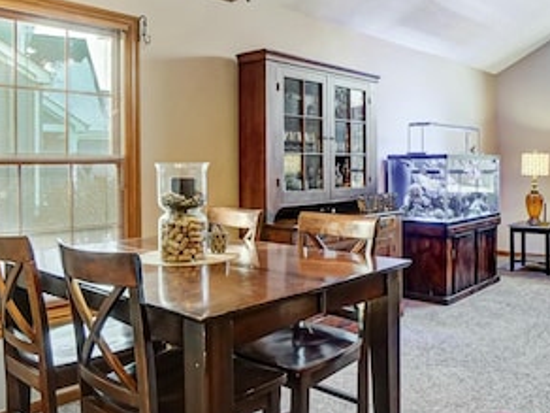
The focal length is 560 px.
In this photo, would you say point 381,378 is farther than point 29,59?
No

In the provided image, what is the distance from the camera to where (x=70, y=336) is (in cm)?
244

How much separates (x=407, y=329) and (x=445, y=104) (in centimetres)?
312

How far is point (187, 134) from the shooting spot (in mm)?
3699

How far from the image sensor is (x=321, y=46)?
4756mm

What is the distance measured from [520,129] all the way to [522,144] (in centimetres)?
20

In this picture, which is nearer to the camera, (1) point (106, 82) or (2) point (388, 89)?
(1) point (106, 82)

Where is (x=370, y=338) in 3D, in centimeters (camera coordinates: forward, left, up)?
(207, -36, -48)

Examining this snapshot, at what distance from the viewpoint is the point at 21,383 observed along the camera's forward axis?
237 centimetres

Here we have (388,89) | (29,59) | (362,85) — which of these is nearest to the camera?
(29,59)

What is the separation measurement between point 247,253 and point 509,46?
5477mm

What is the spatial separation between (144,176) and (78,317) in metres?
1.65

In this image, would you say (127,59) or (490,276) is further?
(490,276)

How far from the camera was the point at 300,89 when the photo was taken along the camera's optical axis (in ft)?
13.5

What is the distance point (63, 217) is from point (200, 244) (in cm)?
130

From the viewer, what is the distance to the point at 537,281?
5533 mm

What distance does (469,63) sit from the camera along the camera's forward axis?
6611 millimetres

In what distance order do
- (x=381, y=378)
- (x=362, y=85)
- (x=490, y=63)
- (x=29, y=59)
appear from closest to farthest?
(x=381, y=378), (x=29, y=59), (x=362, y=85), (x=490, y=63)

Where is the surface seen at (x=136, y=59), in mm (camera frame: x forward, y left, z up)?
(3382, 803, 875)

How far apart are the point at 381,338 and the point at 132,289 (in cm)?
93

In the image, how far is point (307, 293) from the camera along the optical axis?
1.74 meters

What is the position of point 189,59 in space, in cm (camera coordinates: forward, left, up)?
(369, 54, 96)

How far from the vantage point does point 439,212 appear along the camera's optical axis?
202 inches
